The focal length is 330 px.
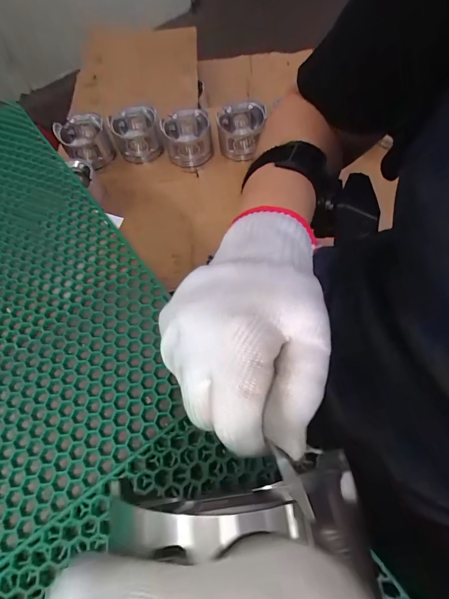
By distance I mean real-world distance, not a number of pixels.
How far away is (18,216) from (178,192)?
0.514 meters

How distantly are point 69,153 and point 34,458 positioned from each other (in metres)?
0.707

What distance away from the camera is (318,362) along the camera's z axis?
0.465 feet

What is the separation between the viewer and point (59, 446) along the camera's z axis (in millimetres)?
236

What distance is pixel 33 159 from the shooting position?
37.4cm

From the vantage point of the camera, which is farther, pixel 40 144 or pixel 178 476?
pixel 40 144

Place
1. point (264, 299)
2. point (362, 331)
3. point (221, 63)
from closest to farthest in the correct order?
point (264, 299), point (362, 331), point (221, 63)

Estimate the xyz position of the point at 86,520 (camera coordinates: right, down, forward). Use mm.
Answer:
(-88, 140, 210)

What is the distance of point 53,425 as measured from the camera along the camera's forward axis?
0.243 metres

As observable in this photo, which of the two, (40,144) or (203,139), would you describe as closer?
(40,144)

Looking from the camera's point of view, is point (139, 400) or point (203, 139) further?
point (203, 139)

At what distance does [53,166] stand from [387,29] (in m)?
0.334

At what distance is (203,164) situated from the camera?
2.634ft

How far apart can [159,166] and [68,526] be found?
766mm

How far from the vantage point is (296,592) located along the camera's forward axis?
0.283 ft

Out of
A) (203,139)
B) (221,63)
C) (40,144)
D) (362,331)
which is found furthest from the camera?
(221,63)

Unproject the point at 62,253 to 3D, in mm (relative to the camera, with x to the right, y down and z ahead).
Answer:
(-154, -44, 316)

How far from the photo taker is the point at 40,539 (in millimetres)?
208

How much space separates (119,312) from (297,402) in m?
0.192

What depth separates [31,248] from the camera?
0.321 meters

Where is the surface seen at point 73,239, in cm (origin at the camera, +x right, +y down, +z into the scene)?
(-14.8, -5.8, 32.3)

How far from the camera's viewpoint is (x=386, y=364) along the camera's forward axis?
30.9 centimetres
